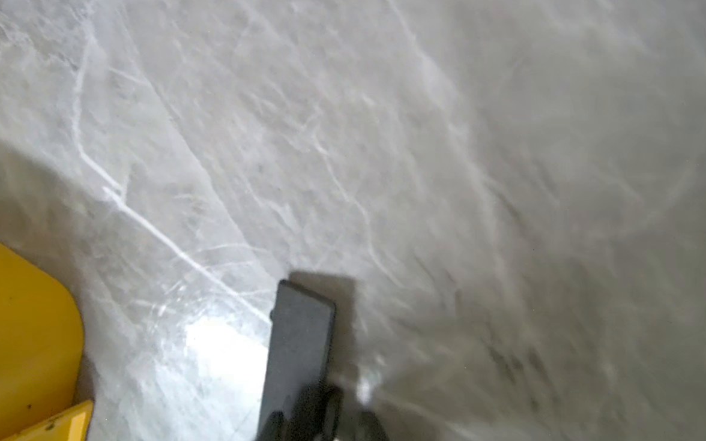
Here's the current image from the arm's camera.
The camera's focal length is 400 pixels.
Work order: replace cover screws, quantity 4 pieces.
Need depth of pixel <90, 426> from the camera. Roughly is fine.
13cm
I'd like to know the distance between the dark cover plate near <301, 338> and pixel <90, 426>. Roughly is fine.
9cm
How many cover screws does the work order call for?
The work order calls for 4 pieces.
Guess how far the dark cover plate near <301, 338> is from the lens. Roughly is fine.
10cm
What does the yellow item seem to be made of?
It looks like it is made of plastic or painted metal.
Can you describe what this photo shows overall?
The photo looks down on a grey, marbled surface with pale veins and a bright reflection. A flat, dark, narrow piece lies near the bottom, with dark shapes at the bottom edge that may be the gripper. Part of something yellow comes in at the left edge.
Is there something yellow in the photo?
Yes, something yellow is partly in view.
